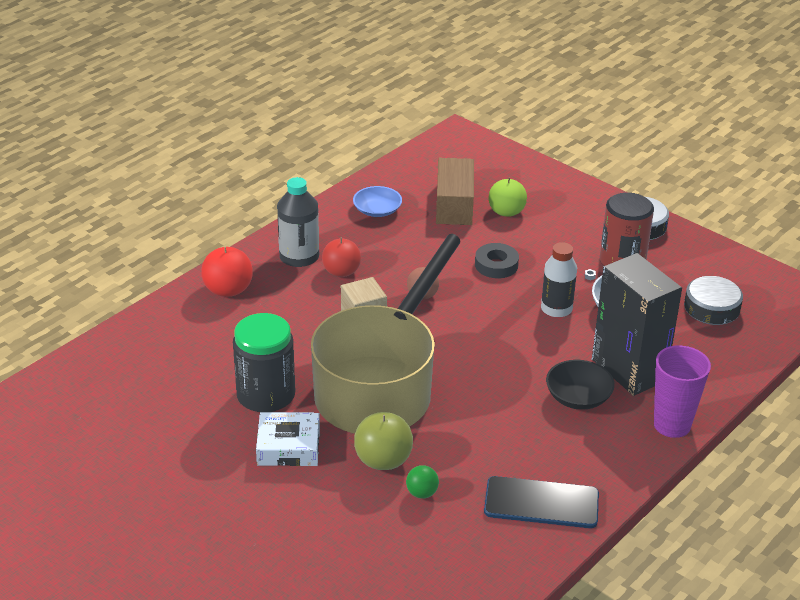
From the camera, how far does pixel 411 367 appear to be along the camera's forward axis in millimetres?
2076

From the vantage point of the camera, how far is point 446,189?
7.706 ft

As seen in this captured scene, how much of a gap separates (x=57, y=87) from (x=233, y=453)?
2.246 m

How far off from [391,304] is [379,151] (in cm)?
153.8

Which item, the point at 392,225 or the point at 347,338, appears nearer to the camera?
the point at 347,338

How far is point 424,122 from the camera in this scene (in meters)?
3.802

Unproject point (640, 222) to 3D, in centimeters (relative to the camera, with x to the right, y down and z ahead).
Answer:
(36.9, -11.9, 220.6)

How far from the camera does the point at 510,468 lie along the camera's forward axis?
192.3 centimetres

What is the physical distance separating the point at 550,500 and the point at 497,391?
0.748 feet

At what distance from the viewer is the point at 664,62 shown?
13.387 feet

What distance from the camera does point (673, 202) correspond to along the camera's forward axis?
3.522m

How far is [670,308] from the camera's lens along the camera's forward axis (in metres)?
1.973

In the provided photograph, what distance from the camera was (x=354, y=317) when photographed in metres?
2.045

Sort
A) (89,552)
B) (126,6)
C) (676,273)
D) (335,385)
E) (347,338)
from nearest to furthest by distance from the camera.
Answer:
1. (89,552)
2. (335,385)
3. (347,338)
4. (676,273)
5. (126,6)

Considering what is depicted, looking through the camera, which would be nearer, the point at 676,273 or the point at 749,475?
the point at 676,273

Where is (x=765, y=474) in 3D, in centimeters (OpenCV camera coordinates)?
(70.9, 33.8, 278.5)

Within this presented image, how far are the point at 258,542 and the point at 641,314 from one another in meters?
0.601
